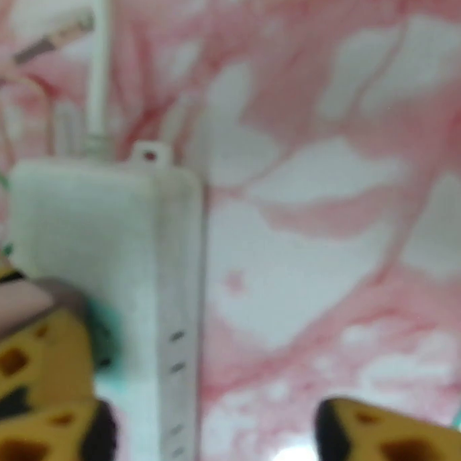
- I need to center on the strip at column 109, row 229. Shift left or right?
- left
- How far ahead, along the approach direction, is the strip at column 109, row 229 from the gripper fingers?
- 6.2 centimetres
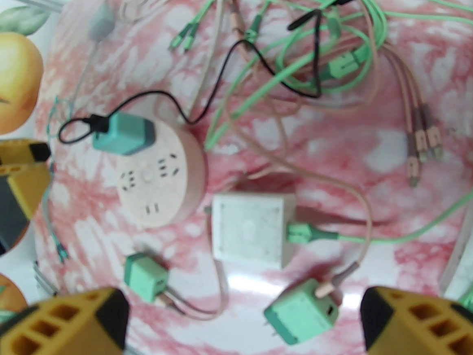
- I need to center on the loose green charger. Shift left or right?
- right
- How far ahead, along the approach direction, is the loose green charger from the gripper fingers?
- 5.1 centimetres
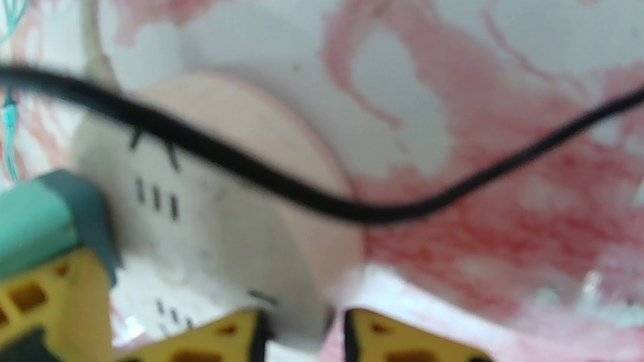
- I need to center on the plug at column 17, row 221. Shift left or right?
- left
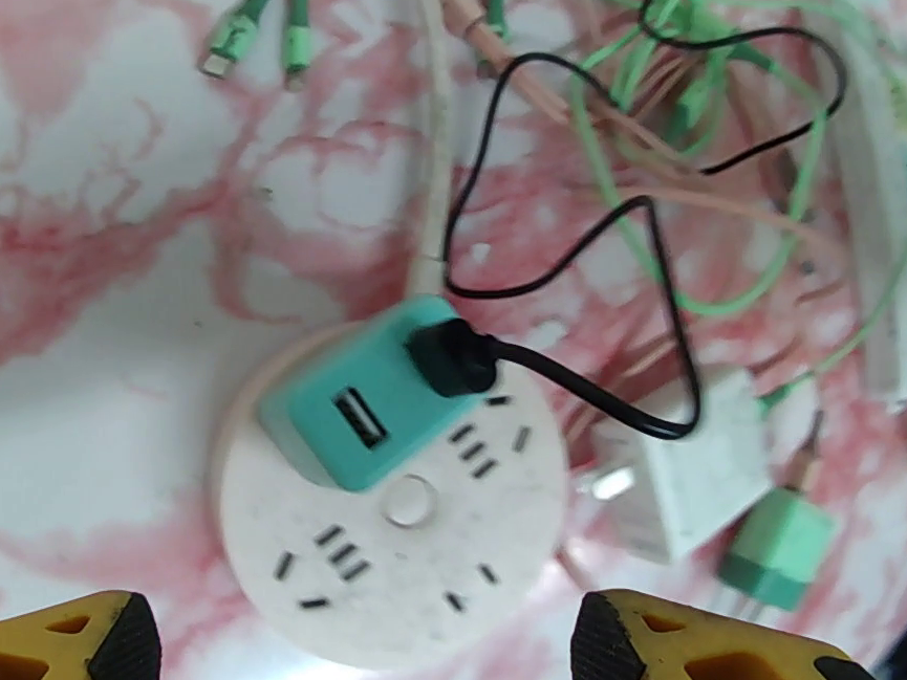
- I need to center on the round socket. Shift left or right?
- right
